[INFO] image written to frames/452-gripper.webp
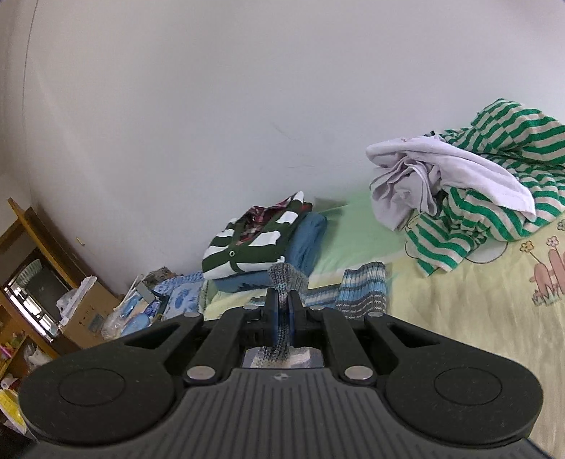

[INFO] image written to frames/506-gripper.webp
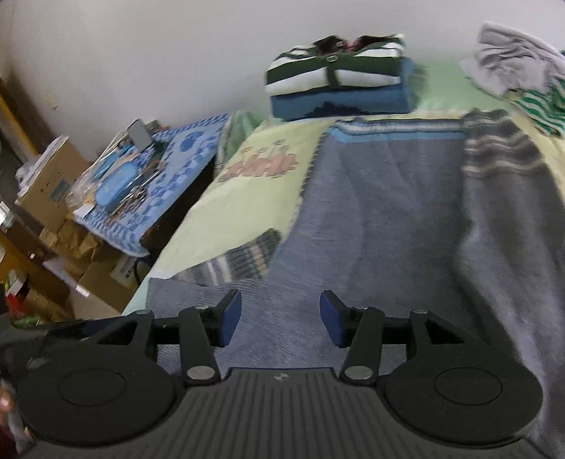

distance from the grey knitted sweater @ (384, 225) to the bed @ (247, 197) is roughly 18 centimeters
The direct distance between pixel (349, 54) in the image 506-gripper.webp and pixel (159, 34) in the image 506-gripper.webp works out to 61 centimeters.
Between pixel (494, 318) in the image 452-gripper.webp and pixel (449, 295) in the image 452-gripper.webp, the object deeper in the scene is pixel (449, 295) in the image 452-gripper.webp.
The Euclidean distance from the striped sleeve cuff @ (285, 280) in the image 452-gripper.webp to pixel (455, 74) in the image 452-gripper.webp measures 45 centimeters.
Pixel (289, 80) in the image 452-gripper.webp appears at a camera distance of 46 centimeters.
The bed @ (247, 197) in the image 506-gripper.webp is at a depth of 34 centimeters.
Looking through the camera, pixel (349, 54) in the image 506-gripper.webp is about 32 centimeters away.
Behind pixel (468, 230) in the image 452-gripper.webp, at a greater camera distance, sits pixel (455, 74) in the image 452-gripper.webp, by 6 centimeters.
